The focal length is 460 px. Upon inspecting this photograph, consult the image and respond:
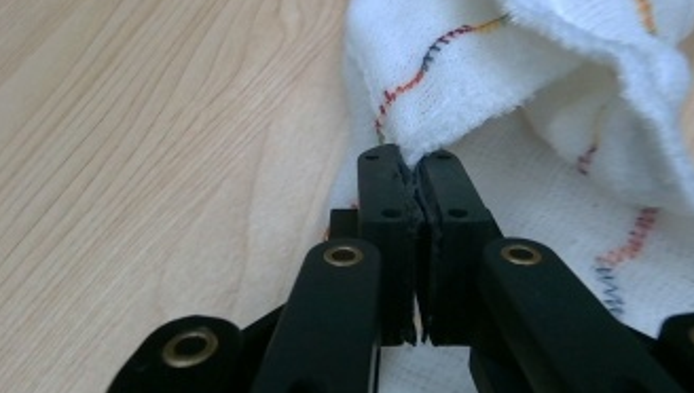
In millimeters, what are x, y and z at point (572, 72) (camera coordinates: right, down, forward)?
(49, -27, 98)

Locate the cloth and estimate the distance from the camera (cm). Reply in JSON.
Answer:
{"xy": [561, 70], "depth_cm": 9.6}

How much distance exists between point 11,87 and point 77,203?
5.9 cm

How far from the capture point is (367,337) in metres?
0.06

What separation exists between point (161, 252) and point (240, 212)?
0.03 meters

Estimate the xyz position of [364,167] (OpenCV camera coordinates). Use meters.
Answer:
(0.004, -0.006, 0.098)

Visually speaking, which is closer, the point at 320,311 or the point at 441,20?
the point at 320,311

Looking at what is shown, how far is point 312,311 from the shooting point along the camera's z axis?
0.205 ft

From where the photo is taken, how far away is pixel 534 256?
0.236 ft

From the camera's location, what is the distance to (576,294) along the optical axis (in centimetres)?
6.2

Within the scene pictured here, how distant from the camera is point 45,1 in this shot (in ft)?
0.61

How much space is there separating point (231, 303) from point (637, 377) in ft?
0.33

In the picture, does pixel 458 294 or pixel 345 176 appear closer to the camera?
pixel 458 294

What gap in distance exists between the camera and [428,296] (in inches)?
3.33

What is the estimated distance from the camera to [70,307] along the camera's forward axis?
0.437 feet

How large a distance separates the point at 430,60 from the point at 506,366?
0.07m

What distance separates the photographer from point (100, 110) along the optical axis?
16.0 centimetres

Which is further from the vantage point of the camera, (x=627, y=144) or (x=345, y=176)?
(x=345, y=176)
